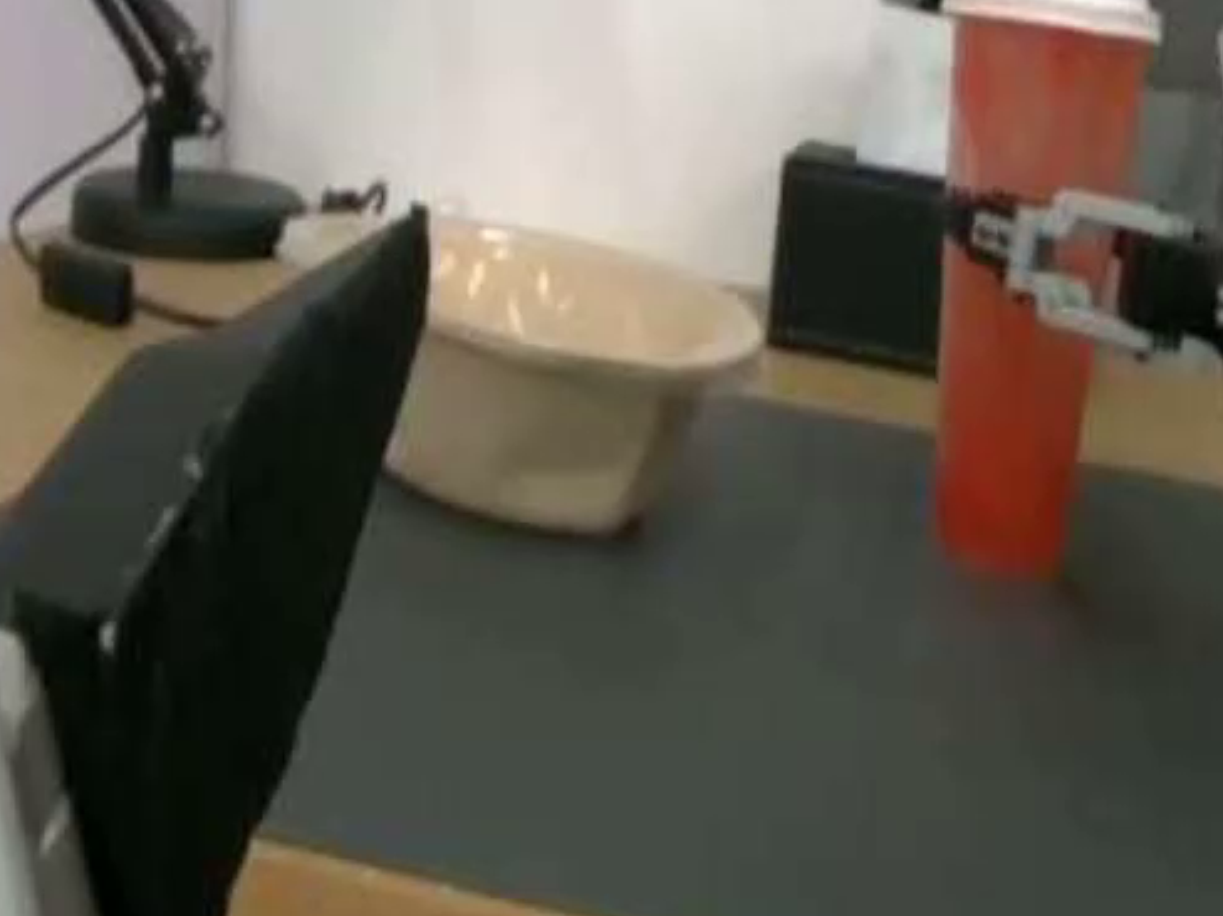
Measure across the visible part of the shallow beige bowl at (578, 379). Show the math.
Real span ~ 12.8 cm
Opposite edges: (546, 529), (606, 248)
Span in the image = sqrt((606 - 546)**2 + (529 - 248)**2) = 287 px
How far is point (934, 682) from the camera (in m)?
0.410
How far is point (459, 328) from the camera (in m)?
0.431
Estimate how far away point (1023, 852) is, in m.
0.331
